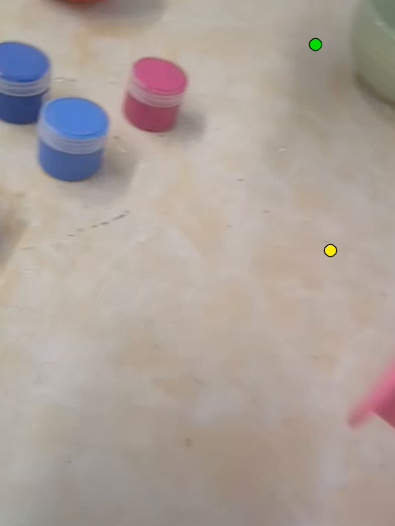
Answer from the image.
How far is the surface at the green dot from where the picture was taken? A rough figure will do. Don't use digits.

Four hundred sixteen millimetres.

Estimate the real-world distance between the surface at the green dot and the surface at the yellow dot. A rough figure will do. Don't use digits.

Two hundred thirteen millimetres.

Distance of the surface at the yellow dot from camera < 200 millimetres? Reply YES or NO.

NO.

